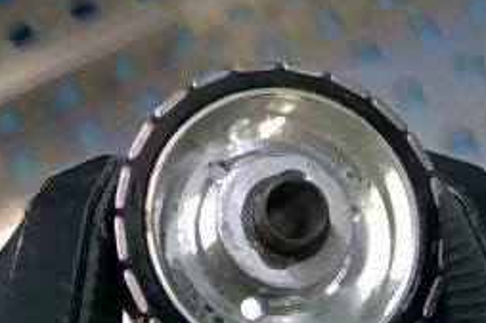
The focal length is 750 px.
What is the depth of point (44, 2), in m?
0.158
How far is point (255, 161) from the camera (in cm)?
8.5
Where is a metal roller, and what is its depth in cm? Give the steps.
Position in the image: (276, 226)
Opposite edges: (117, 232), (437, 232)
Size in pixels = 437 - 117 = 320 px
Actual size: about 3.5 cm
Depth = focal length * actual size / size in pixels = 750 * 3.5 / 320 = 8.2 cm
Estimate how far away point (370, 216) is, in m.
0.084
